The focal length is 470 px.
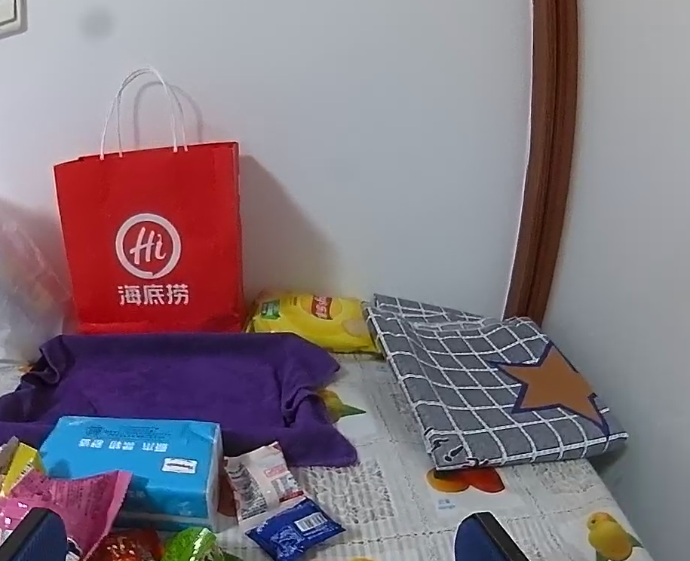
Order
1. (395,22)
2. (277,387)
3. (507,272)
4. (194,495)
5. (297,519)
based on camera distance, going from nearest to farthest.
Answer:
(194,495), (297,519), (277,387), (395,22), (507,272)

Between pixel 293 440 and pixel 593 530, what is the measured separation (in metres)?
0.30

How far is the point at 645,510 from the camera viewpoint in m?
0.42

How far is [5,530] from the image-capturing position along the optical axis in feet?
0.69

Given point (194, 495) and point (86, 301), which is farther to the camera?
point (86, 301)

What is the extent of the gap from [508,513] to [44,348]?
1.877 ft

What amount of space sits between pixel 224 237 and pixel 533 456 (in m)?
0.42

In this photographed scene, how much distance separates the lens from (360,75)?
0.61 meters

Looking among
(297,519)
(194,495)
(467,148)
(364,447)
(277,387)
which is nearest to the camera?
(194,495)

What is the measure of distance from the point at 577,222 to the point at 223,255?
1.675 ft

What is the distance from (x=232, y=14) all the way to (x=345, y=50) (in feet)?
0.52

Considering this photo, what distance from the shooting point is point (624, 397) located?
509 mm

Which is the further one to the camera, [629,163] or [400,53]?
[400,53]

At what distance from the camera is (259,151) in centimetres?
62.7

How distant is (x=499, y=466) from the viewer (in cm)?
42.5

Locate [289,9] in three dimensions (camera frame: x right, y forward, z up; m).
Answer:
(-0.056, 0.558, 0.376)

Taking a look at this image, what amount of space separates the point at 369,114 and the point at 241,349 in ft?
1.22

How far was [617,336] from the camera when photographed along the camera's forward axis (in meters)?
0.54

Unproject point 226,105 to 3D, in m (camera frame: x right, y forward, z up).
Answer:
(-0.149, 0.593, 0.246)

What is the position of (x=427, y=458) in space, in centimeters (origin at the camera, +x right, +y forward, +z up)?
(8.5, 42.8, -17.0)

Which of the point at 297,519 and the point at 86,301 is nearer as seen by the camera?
the point at 297,519

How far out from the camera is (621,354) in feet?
1.74

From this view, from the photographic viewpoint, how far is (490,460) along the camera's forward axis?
41.3 cm
